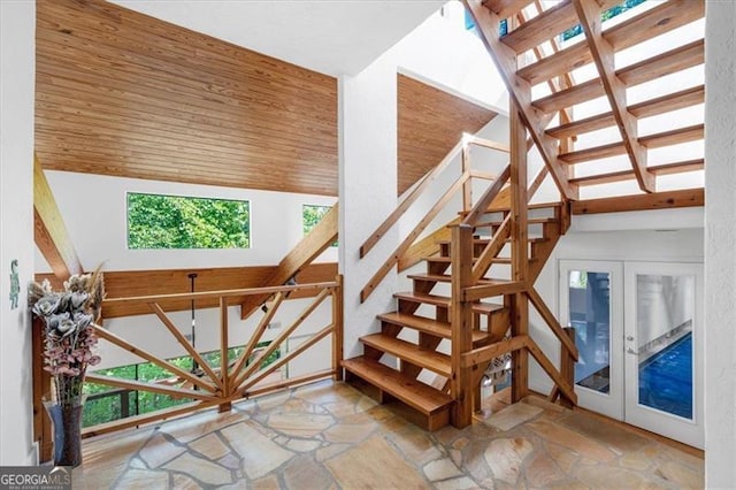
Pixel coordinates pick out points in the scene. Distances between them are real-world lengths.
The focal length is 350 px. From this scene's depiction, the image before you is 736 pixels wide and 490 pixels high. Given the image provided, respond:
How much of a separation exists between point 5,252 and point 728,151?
254 centimetres

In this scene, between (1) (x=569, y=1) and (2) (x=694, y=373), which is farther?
(2) (x=694, y=373)

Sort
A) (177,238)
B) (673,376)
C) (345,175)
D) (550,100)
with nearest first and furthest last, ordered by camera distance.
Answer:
1. (550,100)
2. (345,175)
3. (673,376)
4. (177,238)

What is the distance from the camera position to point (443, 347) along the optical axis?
18.1ft

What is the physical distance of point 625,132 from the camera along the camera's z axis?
252cm

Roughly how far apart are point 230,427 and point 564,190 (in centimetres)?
334

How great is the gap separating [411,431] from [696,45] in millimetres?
2855

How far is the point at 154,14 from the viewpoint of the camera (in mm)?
2412

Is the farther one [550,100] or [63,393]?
[550,100]

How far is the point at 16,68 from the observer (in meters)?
1.66

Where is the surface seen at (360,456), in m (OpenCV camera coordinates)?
(-0.04, 1.26, 2.11)

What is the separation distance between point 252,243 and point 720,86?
16.5ft

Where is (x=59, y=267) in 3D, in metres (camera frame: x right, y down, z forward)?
(-2.77, 0.20, 3.17)

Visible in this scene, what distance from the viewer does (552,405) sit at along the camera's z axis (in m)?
2.74

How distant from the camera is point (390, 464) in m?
2.04

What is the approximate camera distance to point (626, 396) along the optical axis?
160 inches

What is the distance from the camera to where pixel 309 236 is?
4.32 metres

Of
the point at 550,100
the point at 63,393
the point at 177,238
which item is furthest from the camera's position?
the point at 177,238

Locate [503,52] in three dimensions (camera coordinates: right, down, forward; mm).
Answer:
(976, -1391, 2559)

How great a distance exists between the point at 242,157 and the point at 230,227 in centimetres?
115

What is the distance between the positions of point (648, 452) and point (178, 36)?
4.51 metres

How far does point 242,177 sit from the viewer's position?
4.82 metres
